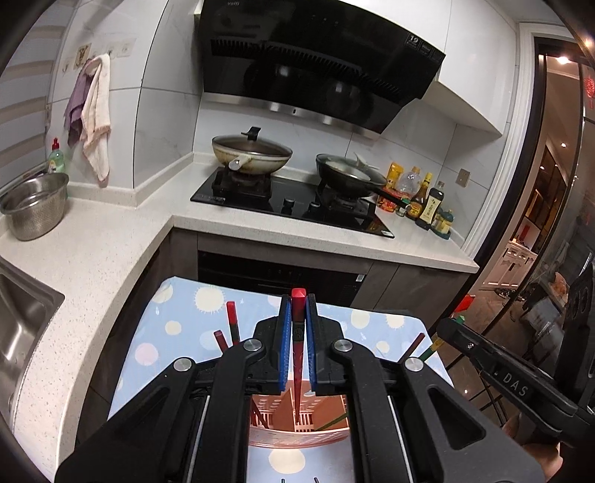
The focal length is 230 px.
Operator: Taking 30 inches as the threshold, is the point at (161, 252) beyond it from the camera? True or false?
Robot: False
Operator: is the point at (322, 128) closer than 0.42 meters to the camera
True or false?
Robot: False
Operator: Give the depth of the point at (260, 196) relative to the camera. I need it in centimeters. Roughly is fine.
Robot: 83
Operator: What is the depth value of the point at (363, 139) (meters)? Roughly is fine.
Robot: 1.10
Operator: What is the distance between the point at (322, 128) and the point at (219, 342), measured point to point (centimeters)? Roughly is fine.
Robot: 111
